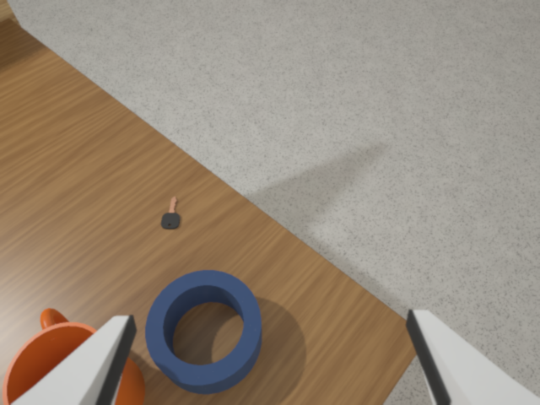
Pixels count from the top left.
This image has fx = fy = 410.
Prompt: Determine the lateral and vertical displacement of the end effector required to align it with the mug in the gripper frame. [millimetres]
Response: 186 millimeters to the left and 203 millimeters down should do it.

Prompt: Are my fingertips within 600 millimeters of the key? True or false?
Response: true

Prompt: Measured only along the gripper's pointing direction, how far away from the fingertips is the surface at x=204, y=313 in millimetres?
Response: It's 242 millimeters.

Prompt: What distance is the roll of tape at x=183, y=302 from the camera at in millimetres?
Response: Somewhere near 423 millimeters.

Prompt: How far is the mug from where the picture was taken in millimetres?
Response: Estimated at 357 millimeters.

